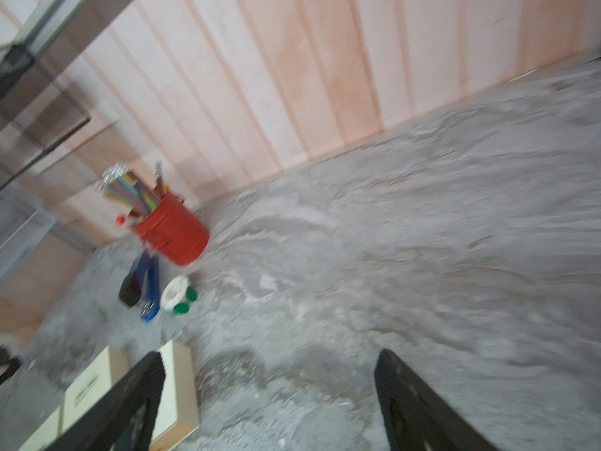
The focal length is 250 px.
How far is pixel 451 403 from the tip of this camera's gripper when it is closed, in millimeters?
185

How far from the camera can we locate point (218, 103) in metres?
0.441

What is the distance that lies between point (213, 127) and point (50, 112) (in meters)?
0.348

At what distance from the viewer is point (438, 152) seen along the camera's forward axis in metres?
0.370

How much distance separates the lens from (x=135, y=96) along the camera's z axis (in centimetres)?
43.6

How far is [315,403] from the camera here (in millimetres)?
242

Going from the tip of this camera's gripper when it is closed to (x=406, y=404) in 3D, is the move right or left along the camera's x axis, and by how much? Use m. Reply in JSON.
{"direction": "right", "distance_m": 0.042}

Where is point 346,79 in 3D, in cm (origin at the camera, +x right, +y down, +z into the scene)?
(7.1, -21.8, 41.3)

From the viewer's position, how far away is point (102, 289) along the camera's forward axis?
55.1 centimetres

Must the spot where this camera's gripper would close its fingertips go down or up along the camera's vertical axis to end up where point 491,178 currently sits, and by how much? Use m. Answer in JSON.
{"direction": "up", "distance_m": 0.099}

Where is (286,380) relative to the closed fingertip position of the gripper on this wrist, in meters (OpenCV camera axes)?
(-0.006, 0.101, 0.170)

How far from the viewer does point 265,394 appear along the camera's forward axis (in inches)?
10.39

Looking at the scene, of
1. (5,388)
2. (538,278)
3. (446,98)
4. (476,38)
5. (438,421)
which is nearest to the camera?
(438,421)

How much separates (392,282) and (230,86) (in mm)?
381

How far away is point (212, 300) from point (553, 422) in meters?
0.356

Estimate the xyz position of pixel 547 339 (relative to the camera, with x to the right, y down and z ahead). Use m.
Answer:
(0.181, 0.079, 0.212)

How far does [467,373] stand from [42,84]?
75.5 cm

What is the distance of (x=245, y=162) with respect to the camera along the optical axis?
520 millimetres

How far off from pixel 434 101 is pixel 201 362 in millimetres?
500

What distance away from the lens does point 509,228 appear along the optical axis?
0.272 meters

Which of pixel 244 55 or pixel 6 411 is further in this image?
pixel 6 411

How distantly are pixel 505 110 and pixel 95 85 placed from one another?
0.660 metres

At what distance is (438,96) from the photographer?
0.422 metres

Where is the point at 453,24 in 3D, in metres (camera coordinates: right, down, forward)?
(0.202, -0.251, 0.361)

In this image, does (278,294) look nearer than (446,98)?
Yes

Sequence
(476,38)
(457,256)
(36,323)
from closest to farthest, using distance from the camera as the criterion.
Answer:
(457,256)
(476,38)
(36,323)

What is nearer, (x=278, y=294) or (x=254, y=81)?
(x=278, y=294)
